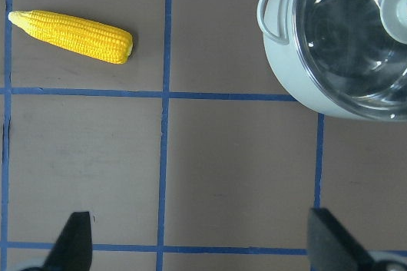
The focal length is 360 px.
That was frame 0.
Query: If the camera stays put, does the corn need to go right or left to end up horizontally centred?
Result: right
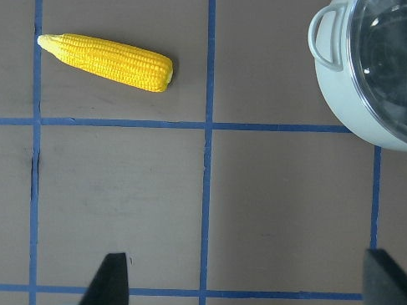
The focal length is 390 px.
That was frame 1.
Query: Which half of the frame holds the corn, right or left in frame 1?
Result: left
